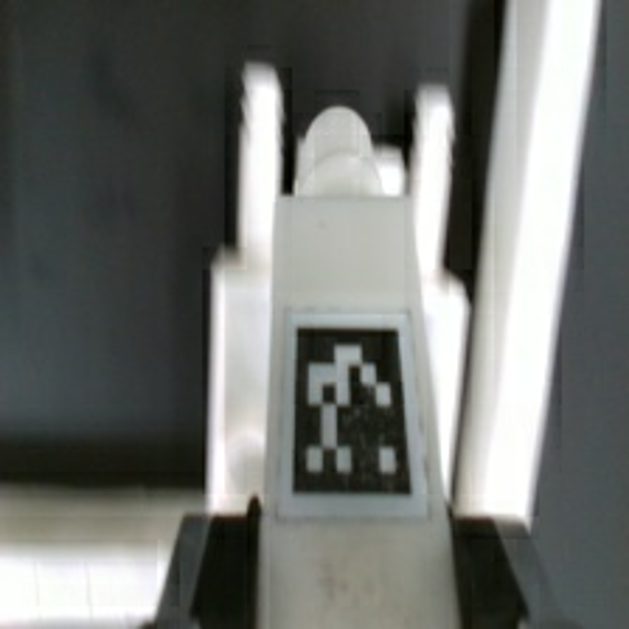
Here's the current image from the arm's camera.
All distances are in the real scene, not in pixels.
The straight-line distance between the spot at <43, 504> and the spot at <195, 91> is twelve centimetres.
The straight-line distance between the spot at <51, 523> and the spot at <577, 234> is twenty-six centimetres.
The straight-line distance between the spot at <579, 217> and the spot at <518, 102> is seven centimetres.
In camera coordinates, the spot at <577, 234> has a depth of twenty-two centimetres.
Looking at the spot at <571, 523> and the spot at <51, 523>, the camera sits closer to the spot at <51, 523>.
The z-distance from the camera to the spot at <195, 91> is nineteen centimetres.
By my estimate, the spot at <579, 217> is twenty-two centimetres from the camera.
The camera is separated from the spot at <518, 102> by eighteen centimetres.
